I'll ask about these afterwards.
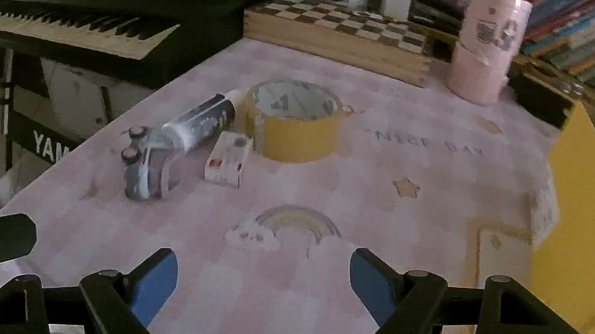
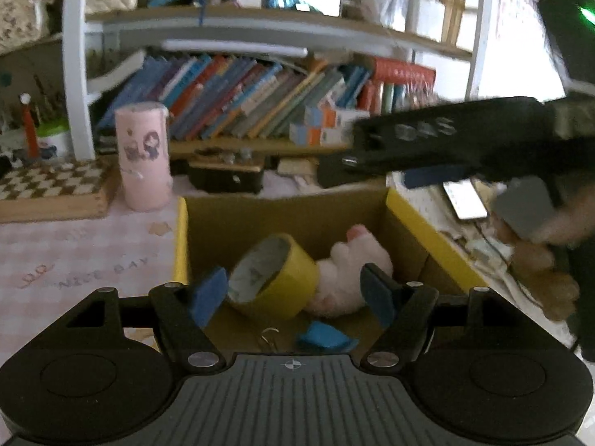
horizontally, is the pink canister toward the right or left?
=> Left.
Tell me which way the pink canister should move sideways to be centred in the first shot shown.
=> Left.
